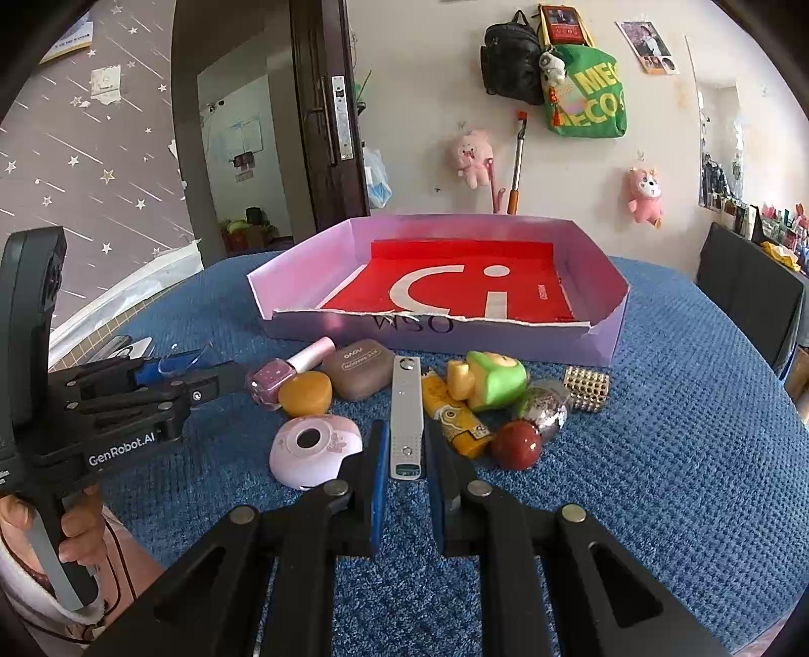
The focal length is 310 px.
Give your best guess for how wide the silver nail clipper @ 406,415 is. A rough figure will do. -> That'd be about 13 millimetres.
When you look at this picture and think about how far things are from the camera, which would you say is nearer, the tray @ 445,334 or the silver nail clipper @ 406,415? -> The silver nail clipper is closer.
